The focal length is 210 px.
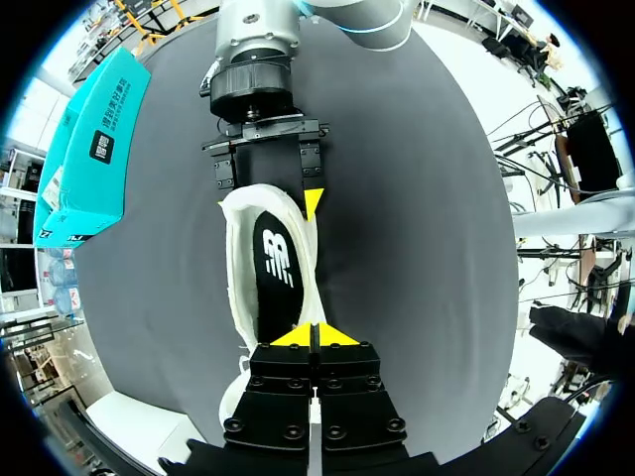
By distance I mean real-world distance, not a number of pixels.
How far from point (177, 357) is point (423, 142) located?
0.513m

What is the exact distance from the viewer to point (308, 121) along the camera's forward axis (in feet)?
0.591

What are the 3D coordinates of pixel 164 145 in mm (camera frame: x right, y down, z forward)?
(-261, -168, 261)

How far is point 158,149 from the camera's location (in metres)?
0.261

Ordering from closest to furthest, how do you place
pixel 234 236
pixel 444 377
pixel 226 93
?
pixel 226 93, pixel 234 236, pixel 444 377

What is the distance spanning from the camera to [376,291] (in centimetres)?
25.0

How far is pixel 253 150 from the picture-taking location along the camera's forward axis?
0.845ft

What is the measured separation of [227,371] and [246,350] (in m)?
0.056

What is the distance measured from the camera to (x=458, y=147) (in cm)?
25.6

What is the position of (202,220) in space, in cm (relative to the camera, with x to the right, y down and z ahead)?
(-15.4, -3.1, 25.5)

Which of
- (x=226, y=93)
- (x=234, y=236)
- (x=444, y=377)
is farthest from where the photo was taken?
(x=444, y=377)

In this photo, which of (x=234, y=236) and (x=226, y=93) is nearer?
(x=226, y=93)

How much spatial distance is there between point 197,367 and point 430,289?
0.366 metres

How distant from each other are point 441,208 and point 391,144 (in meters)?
0.113

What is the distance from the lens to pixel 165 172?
0.850ft

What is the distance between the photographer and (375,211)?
0.830 ft

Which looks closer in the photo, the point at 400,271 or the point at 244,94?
the point at 244,94

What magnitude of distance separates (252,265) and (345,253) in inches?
4.34

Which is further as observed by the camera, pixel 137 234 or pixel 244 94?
pixel 137 234

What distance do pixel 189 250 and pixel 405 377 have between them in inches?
14.33

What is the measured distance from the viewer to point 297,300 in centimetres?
20.9

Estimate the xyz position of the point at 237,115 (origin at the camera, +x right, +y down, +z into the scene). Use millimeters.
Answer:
(-70, -114, 153)

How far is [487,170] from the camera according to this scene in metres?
0.254
